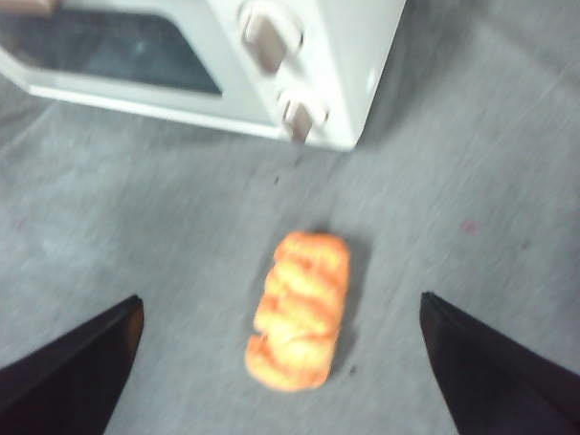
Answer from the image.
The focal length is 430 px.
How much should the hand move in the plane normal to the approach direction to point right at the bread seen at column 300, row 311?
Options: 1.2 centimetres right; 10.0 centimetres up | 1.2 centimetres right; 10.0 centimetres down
1.2 centimetres right; 10.0 centimetres down
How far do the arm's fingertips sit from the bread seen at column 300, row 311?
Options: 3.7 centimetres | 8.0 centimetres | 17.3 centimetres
17.3 centimetres
